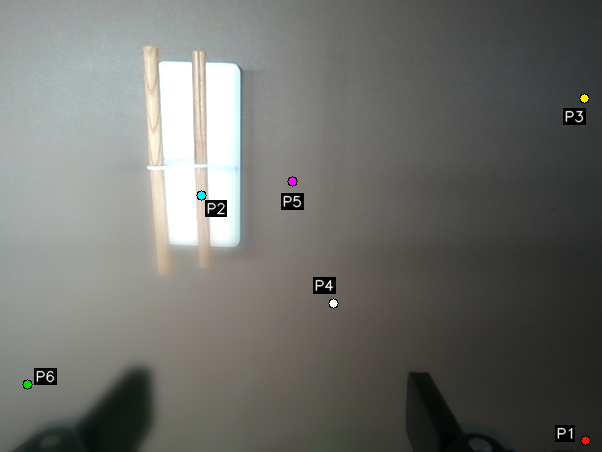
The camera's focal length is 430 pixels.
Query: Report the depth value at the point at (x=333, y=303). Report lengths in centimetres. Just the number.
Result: 61.9
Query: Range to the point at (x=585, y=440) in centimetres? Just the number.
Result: 64.7
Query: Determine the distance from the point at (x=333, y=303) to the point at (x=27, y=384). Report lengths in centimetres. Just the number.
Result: 49.8
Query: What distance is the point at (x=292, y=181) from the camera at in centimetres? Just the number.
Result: 58.2
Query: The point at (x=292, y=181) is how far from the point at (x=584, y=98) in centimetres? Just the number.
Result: 38.6
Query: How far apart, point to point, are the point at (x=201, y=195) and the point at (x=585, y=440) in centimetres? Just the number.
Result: 67.7
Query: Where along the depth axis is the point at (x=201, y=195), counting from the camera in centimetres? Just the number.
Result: 48.9
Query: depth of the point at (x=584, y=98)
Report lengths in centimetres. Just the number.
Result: 53.9
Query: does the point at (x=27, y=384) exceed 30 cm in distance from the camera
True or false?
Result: True
